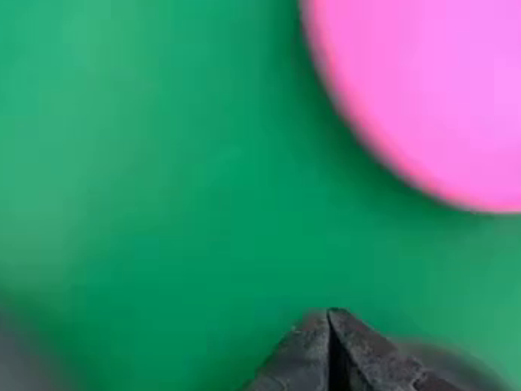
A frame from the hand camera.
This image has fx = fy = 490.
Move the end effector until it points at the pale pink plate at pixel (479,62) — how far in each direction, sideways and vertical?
9.8 cm right, 6.0 cm up.
